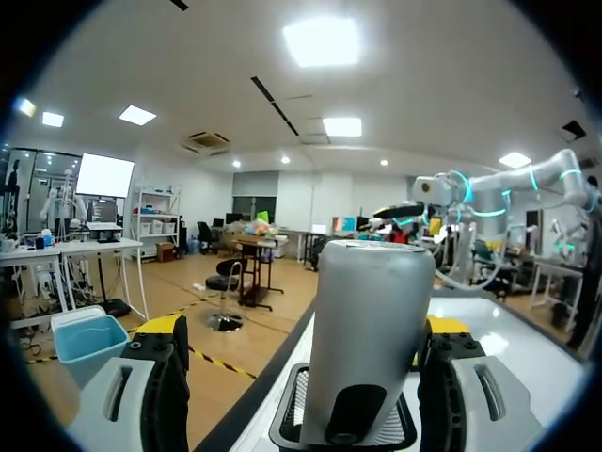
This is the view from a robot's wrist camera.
Now determine: pixel (284, 127) or pixel (166, 176), which is farther from the camera?
pixel (166, 176)
What depth does the camera see pixel (464, 217) at in meters?
1.49
Can you tell if pixel (229, 234) is more than 3.2 m away from the camera? Reply YES or NO.
YES
